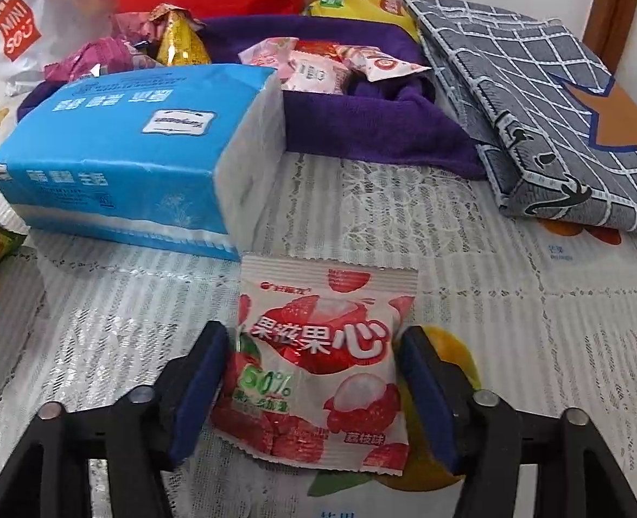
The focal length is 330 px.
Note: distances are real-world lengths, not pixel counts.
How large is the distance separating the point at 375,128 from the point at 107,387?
17.8cm

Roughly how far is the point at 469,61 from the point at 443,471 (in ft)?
0.766

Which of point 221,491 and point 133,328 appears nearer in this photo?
point 221,491

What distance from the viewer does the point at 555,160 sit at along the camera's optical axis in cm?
14.2

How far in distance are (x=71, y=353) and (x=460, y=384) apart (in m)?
0.147

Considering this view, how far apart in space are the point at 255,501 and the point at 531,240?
17.5cm

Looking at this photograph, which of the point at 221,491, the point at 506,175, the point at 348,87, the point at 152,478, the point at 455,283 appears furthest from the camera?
the point at 348,87

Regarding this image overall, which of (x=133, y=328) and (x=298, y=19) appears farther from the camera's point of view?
(x=298, y=19)

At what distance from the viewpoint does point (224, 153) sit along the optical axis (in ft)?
0.334

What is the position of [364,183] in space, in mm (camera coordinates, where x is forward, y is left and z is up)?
(174, -24, 40)

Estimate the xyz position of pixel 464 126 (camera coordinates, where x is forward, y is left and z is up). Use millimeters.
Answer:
(193, -97, 86)

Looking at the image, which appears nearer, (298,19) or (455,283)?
(455,283)

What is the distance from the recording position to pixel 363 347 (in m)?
0.101

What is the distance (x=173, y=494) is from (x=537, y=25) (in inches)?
20.44

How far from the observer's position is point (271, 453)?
3.61 inches

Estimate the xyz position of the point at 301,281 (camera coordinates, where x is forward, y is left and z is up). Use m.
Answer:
(0.114, 0.006, -0.008)

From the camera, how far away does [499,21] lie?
0.283m

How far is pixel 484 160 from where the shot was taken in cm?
18.1

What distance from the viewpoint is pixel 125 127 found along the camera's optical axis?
10.8 cm

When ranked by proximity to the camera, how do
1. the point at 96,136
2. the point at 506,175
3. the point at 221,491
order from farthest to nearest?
the point at 506,175 → the point at 96,136 → the point at 221,491

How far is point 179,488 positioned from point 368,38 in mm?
364

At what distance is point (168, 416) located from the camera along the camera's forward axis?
0.068 m

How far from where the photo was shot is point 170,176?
3.91 inches
